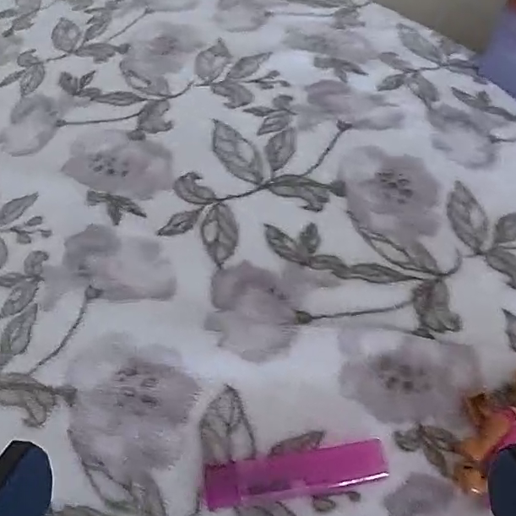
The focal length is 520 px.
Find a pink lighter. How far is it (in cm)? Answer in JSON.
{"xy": [322, 470], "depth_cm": 21.7}
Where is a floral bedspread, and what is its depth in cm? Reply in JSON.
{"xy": [158, 208], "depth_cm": 29.2}
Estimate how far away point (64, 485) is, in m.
0.216
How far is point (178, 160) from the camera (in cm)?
31.0
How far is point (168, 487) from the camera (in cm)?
21.9
